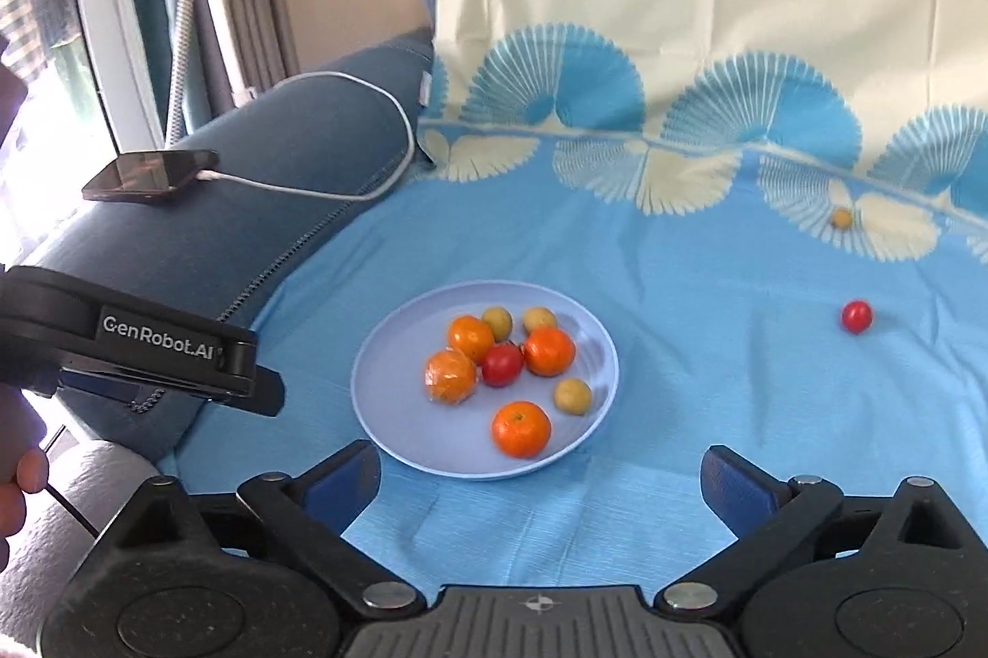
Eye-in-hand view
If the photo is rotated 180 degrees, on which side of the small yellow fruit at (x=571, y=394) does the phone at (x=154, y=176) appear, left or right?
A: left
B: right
B
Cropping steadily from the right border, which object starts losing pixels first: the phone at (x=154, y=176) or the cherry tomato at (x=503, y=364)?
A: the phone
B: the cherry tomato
B
